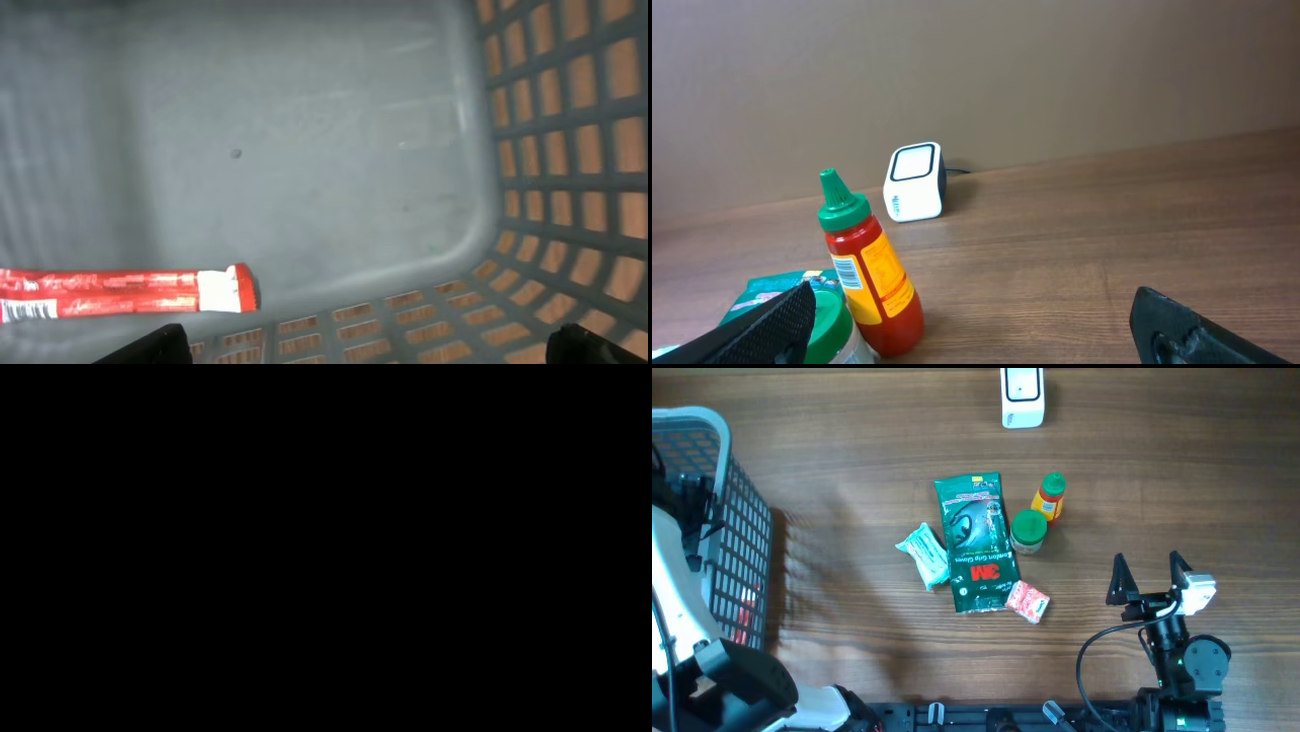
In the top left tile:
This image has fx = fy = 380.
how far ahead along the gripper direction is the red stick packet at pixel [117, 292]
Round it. Approx. 12 cm
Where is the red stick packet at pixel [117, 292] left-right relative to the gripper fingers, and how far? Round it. 16 cm left
